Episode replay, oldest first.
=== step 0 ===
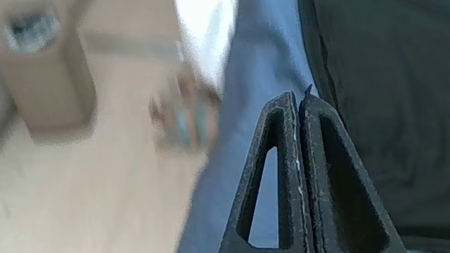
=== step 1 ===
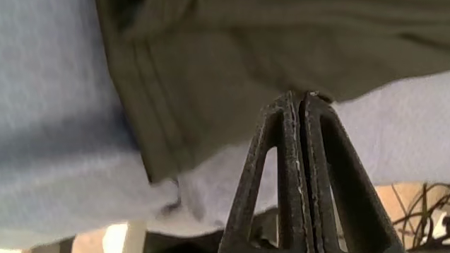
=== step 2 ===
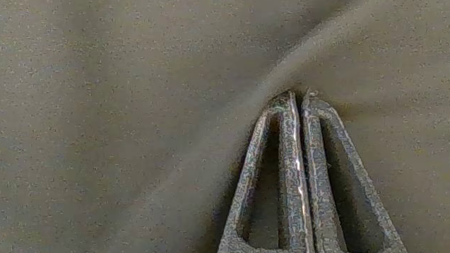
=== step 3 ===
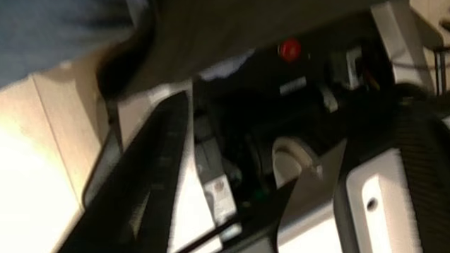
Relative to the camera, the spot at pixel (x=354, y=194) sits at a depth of three hundred forty-seven millimetres.
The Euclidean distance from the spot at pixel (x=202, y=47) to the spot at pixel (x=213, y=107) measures three hundred ninety-five millimetres.
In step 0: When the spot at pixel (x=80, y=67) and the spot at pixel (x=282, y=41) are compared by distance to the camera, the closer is the spot at pixel (x=282, y=41).
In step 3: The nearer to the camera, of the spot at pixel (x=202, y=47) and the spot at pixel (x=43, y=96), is the spot at pixel (x=202, y=47).
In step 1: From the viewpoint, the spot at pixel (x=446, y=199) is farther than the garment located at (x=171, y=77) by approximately one thousand eighty-nine millimetres.
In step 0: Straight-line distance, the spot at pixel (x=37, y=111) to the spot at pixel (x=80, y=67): one hundred fifty-six millimetres.
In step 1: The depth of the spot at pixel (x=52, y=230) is two hundred twenty-three millimetres.
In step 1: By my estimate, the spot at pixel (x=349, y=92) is two hundred fifty-seven millimetres from the camera.
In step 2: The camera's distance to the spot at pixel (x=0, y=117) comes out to one hundred fifty-one millimetres.
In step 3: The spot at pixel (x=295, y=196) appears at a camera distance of three hundred fifty-one millimetres.
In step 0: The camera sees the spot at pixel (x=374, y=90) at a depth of four hundred seventy-one millimetres.
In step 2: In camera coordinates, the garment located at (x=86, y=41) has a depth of one hundred fifty millimetres.
